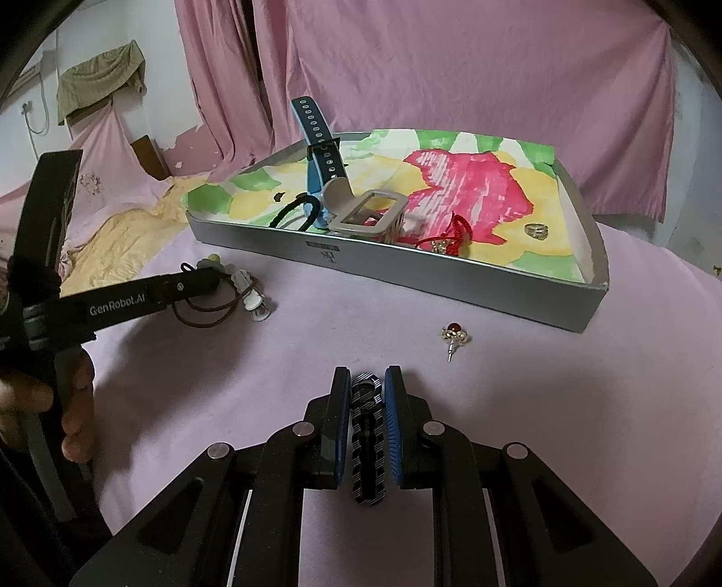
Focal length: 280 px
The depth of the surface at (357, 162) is 32.0 cm.
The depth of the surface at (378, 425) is 10.2 cm.
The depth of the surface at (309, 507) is 9.2 cm.
